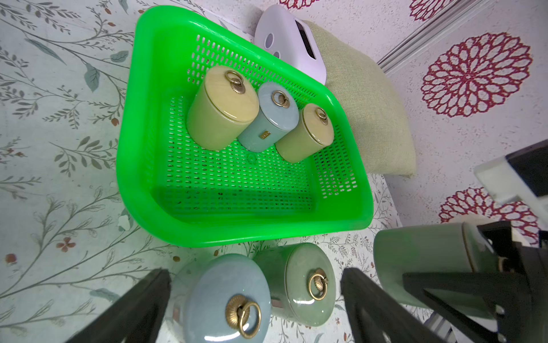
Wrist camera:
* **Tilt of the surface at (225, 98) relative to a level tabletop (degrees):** 16
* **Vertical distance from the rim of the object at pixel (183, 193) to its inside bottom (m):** 0.096
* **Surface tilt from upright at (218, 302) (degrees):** 74
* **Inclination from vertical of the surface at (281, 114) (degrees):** 71
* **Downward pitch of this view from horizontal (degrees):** 45
